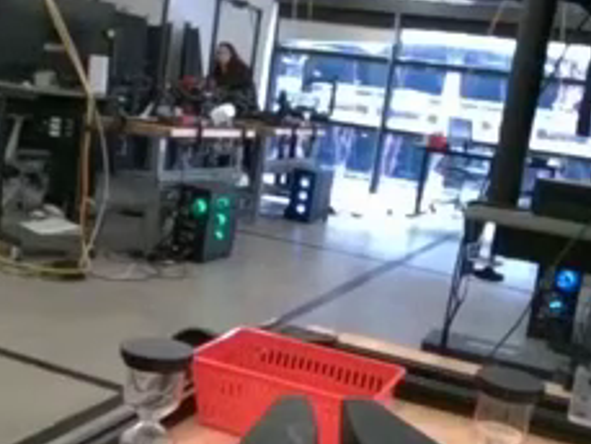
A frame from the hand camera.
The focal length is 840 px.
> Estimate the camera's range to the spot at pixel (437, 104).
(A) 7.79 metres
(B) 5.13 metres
B
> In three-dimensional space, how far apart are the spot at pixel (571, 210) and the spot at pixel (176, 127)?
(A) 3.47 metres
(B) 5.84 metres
A
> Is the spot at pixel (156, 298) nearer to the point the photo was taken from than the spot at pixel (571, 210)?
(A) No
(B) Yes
A
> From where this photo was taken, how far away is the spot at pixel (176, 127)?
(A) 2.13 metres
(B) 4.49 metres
B
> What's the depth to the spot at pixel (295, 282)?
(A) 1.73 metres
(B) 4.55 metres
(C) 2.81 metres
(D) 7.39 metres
B
